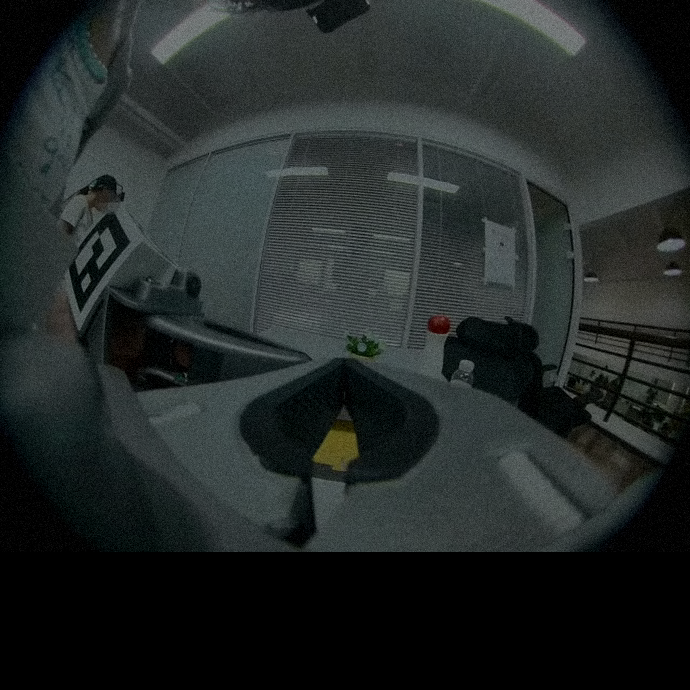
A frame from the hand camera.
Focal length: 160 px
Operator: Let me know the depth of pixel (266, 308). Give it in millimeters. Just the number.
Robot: 1143
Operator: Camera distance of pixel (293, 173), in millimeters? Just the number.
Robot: 1194
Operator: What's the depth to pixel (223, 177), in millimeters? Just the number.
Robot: 1277
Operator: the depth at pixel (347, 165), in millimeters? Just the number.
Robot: 1153
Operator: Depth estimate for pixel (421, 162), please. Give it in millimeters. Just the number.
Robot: 1077
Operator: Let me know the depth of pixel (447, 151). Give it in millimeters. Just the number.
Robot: 1073
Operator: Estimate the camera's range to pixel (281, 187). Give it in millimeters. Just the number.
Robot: 1195
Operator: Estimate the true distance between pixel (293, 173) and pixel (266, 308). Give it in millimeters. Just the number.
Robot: 1126
